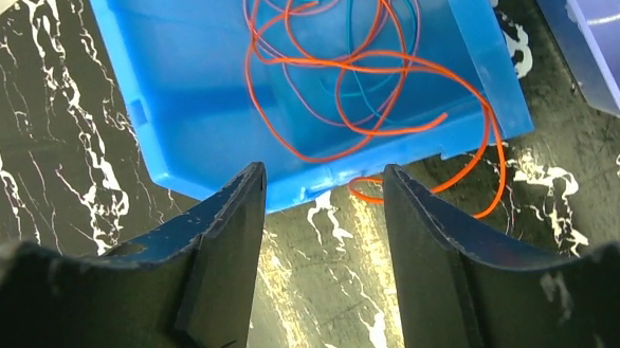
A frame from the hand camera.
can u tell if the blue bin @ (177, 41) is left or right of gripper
From what I can see, left.
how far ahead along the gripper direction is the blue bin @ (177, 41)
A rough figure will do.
Estimated 0.08 m.
